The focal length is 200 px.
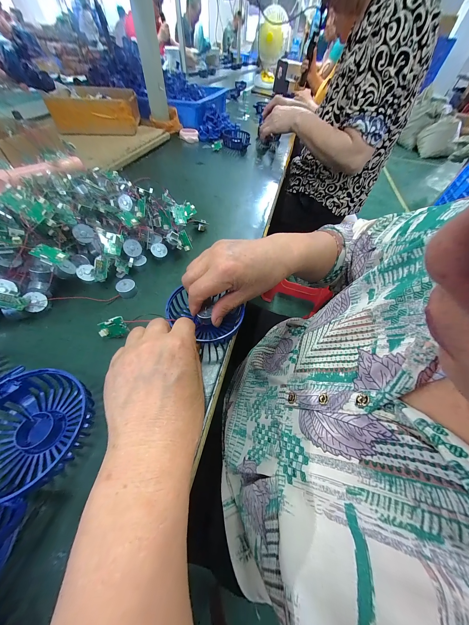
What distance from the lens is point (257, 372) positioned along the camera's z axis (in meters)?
0.360

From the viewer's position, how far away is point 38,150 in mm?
371

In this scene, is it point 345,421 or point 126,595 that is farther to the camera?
point 345,421

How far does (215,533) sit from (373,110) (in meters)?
0.946

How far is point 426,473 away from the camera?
0.403 feet

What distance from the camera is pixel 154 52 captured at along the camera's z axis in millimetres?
480

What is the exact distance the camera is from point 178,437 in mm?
129

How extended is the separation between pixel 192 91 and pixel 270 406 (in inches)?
42.35

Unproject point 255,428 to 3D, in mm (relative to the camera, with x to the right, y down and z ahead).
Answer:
(31, 168, 286)

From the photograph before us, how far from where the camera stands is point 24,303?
0.224 metres

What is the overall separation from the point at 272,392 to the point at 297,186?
2.476 feet

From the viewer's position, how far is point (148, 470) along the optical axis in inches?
4.56

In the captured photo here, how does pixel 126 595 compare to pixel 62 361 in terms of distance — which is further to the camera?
pixel 62 361

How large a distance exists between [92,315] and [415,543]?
0.334m

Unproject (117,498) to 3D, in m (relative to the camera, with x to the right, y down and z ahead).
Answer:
(-0.064, 0.102, 0.108)

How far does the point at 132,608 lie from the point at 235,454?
234 mm

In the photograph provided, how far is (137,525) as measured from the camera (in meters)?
0.102

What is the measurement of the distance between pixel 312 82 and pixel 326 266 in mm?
1503

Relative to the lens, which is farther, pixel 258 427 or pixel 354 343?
pixel 258 427

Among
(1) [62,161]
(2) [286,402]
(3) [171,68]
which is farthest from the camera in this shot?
(3) [171,68]

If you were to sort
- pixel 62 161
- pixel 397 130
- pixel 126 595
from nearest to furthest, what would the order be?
pixel 126 595, pixel 62 161, pixel 397 130

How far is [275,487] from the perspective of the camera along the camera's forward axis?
206mm

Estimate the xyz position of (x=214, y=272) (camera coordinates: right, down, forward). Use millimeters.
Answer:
(-20, -40, 195)
